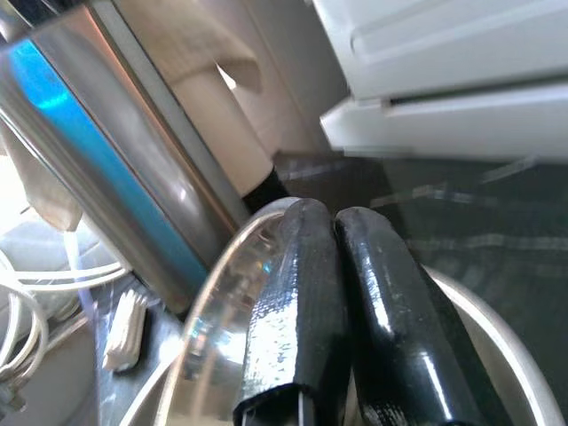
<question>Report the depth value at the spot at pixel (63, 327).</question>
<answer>42 cm</answer>
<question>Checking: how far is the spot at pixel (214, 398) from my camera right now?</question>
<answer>18 cm</answer>
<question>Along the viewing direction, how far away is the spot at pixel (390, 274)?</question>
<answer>6 cm</answer>
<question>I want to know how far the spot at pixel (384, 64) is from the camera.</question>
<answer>39 cm</answer>
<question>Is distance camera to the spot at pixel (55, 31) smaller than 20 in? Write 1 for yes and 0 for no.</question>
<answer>1</answer>
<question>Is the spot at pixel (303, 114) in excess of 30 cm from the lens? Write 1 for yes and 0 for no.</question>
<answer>1</answer>
